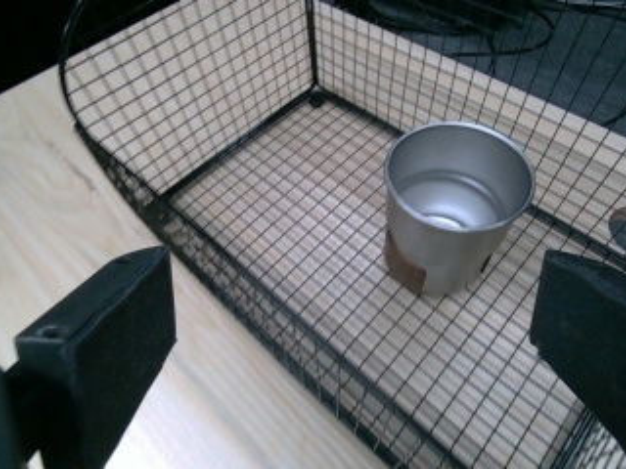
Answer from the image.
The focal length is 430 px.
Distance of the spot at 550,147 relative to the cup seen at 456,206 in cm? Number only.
12.4

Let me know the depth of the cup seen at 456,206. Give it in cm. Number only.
28.8

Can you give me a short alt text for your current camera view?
A silver metal cup in a black wire basket on a pale wooden surface, with dark gripper fingers at the edges.

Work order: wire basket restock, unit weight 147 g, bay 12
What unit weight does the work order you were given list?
The work order lists a unit weight of 147 g.

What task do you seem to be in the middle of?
I seem to be reaching into a wire basket, perhaps to pick up a metal cup or after putting it there.

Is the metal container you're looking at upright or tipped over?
It is standing upright with its open top facing up.

